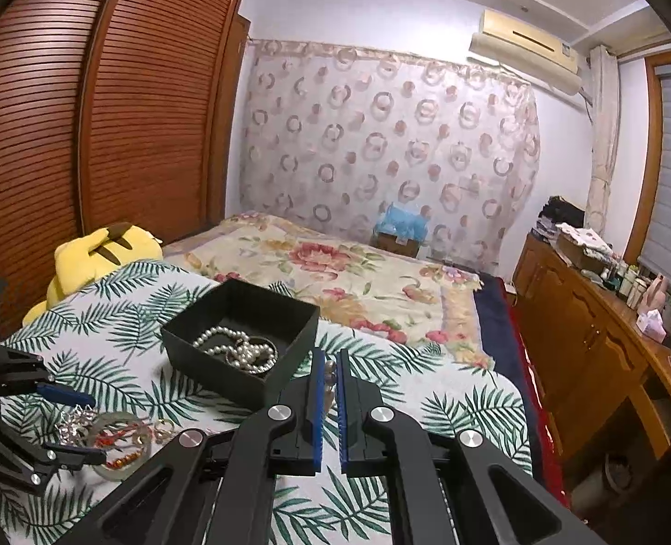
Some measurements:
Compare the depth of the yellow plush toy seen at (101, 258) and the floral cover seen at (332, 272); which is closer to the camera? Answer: The yellow plush toy is nearer the lens.
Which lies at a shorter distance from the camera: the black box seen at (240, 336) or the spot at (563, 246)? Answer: the black box seen at (240, 336)
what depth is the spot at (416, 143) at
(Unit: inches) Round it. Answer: Somewhere near 73 in.
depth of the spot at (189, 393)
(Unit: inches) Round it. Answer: The camera is 9 in from the spot at (189, 393).
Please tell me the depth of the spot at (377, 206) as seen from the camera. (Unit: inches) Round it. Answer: I'd estimate 83 in.
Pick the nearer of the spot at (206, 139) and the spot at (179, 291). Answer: That's the spot at (179, 291).
